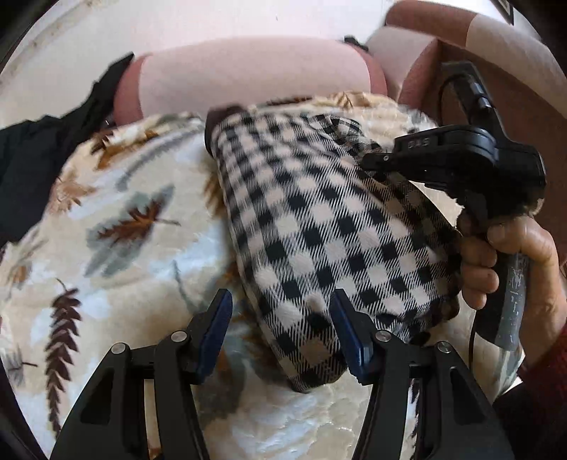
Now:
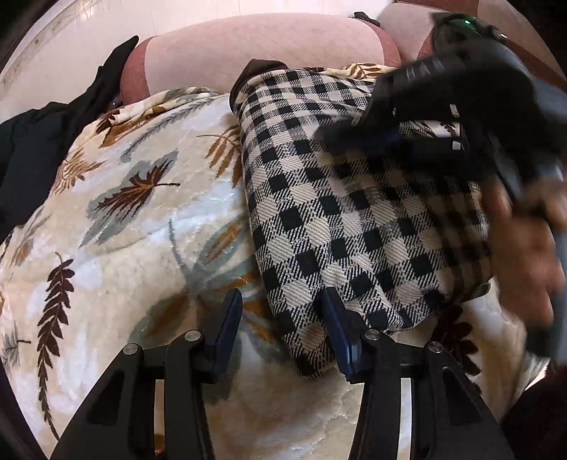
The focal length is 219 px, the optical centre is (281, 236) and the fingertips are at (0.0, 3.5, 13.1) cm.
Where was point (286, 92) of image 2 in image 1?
[265, 133]
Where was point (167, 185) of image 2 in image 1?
[166, 223]
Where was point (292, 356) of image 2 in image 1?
[299, 372]
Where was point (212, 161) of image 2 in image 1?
[207, 200]
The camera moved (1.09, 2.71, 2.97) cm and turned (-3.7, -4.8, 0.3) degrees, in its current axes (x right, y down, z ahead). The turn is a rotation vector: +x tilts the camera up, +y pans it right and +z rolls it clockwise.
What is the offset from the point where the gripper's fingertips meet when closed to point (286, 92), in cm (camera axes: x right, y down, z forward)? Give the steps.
In image 1: (265, 133)
Lens distortion: too large to triangulate
Depth ≈ 20.5 cm
Right of the camera ≈ 0.6 cm
Down from the camera ≈ -16.0 cm
From the fingertips = (right, down, depth) - fingertips = (0.6, -16.0, 20.5) - (0.0, 3.5, 13.1) = (0.6, -19.5, 7.4) cm
If I closed now, would that point be between the fingertips? no
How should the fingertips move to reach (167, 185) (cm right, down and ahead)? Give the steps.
In image 1: (166, 223)
Lens distortion: too large to triangulate
Depth ≈ 22.4 cm
Right of the camera ≈ -13.3 cm
Down from the camera ≈ -5.9 cm
From the fingertips = (right, down, depth) - fingertips = (-13.3, -5.9, 22.4) - (0.0, 3.5, 13.1) = (-13.3, -9.4, 9.3) cm
If I closed now, would that point be between the fingertips? no
